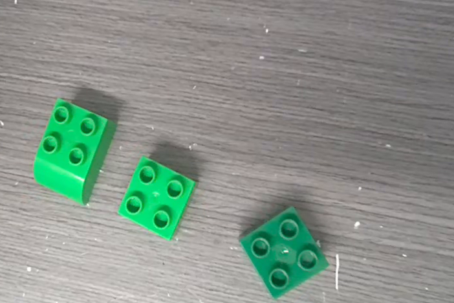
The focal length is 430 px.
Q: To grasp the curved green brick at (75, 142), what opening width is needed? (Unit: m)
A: My estimate is 0.037 m.
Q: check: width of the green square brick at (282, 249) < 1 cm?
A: Nope.
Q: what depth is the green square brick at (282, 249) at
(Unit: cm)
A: I'd say 21.4 cm.
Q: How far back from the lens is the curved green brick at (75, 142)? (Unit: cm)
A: Somewhere near 23.7 cm.
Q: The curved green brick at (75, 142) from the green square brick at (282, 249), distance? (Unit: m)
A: Approximately 0.120 m.
